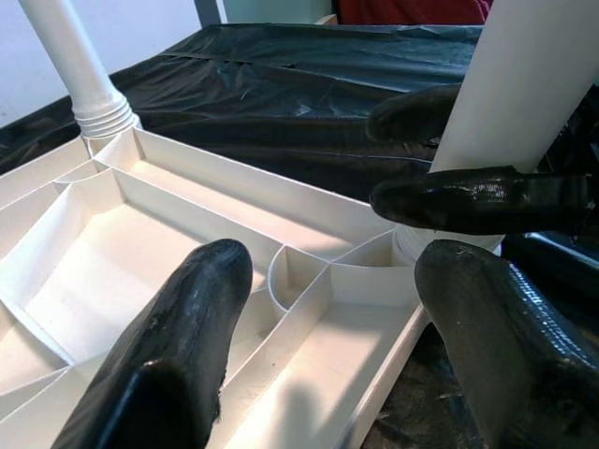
[request] How far is the surface at x=69, y=65 from where the picture was taken?
(A) 12.3 inches (B) 46.4 inches (C) 23.8 inches
[reply] A
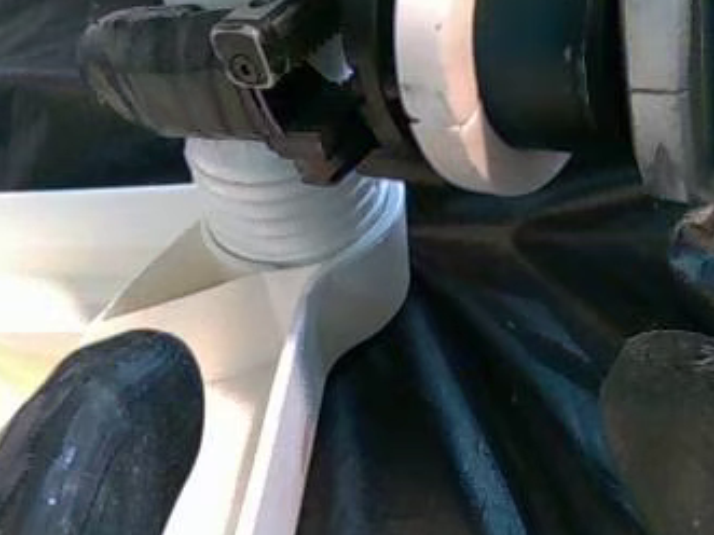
[request] How far is the surface at x=50, y=37 from where the picture was taken?
(A) 21.5 inches (B) 13.4 inches (C) 34.7 inches (D) 55.8 inches
[reply] B
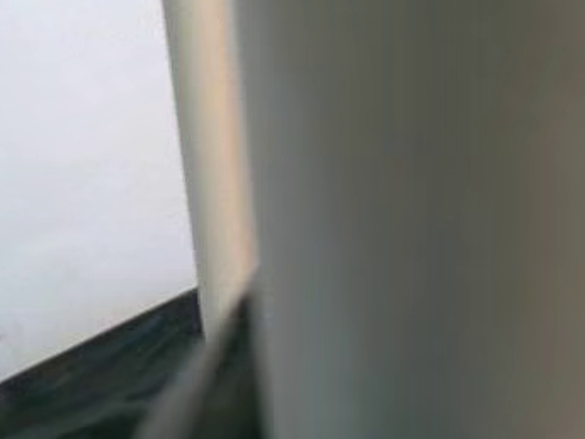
[request] How far is the surface at x=385, y=351 from where the picture was taken?
(A) 3.9 inches (B) 2.3 inches
[reply] B
